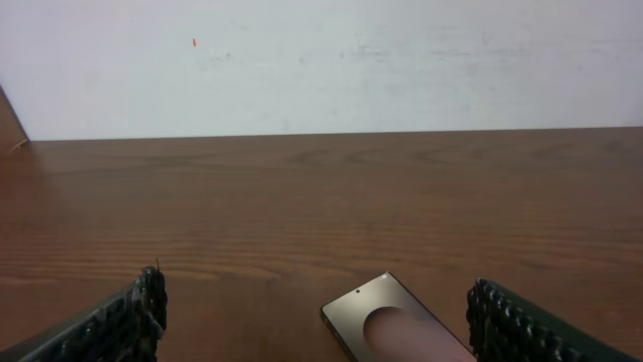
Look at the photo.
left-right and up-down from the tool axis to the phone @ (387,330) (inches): 2.0 to the right, 5.9 down
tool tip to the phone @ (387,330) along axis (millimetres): 111
